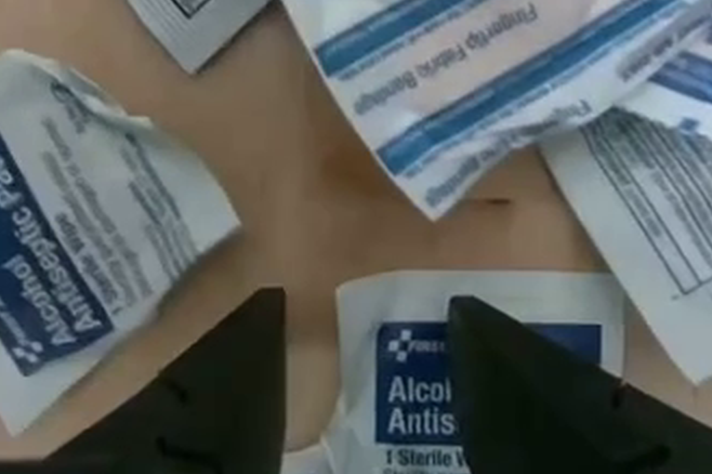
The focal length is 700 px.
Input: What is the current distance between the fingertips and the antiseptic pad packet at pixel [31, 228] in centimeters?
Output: About 5.3 cm
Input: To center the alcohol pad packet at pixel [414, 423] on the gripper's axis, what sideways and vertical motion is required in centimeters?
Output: Right 0.6 cm, then down 1.3 cm
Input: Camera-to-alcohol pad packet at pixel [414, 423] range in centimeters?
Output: About 10.7 cm
